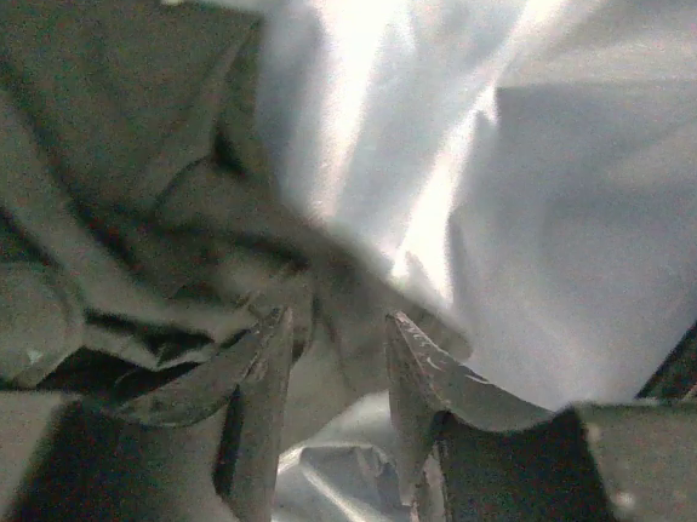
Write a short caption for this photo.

Gripper above dark fabric and shiny sheet

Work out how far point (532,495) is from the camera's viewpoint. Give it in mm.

Around 51 millimeters.

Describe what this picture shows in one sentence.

A two-fingered gripper is poised over a crumpled, dark greenish-grey fabric item lying beside and partly over a shiny, silvery sheet of material.

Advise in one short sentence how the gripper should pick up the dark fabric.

Pinch a raised fold gently between the fingers and lift slowly.

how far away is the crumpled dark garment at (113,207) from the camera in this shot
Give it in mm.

Estimated at 187 millimeters.

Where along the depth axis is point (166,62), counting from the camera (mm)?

Around 173 millimeters.

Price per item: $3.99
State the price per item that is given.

The price per item is $3.99.

